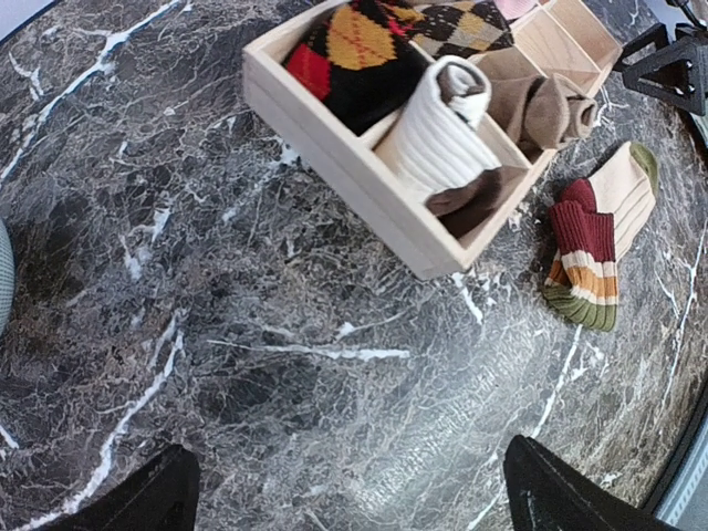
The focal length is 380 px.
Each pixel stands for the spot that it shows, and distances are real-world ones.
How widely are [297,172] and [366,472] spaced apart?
18.6 centimetres

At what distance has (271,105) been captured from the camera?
0.635ft

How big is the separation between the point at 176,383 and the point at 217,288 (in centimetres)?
5.9

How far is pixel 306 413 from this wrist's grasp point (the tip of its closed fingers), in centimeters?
11.7

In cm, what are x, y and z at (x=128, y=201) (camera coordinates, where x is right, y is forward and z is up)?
(-12.6, 19.6, 3.8)

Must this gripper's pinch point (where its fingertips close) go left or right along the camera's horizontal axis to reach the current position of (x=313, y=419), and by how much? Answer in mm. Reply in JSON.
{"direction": "left", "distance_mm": 20}

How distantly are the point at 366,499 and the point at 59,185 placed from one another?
10.70 inches

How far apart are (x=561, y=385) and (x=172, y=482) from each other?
0.268m

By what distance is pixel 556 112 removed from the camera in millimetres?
171

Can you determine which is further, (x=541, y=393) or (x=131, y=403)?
(x=541, y=393)

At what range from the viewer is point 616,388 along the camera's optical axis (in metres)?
0.259

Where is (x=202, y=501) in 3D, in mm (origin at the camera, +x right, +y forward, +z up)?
(-83, 182, -137)

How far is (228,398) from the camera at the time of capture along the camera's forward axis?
0.195m

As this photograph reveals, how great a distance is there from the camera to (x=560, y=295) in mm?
234

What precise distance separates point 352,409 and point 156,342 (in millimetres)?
118

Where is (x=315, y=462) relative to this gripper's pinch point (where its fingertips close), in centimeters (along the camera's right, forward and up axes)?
(-1.9, 10.8, -6.0)

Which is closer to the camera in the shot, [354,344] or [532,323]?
[354,344]

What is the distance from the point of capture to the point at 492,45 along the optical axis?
18.4cm

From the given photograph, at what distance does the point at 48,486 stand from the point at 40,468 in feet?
0.041

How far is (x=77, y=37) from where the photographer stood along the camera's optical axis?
19.7cm

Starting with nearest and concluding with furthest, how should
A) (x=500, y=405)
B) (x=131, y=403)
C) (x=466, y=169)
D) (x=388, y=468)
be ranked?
(x=466, y=169), (x=131, y=403), (x=388, y=468), (x=500, y=405)

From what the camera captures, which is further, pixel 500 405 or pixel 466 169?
pixel 500 405

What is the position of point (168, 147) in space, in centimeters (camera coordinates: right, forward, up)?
(-10.6, 20.5, 7.2)

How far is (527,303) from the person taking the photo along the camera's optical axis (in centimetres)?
24.6

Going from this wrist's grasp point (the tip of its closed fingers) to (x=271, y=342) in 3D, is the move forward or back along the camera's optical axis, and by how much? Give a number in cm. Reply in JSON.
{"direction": "forward", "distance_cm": 11.2}

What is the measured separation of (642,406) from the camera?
266 mm

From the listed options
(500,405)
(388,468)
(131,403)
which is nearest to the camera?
(131,403)
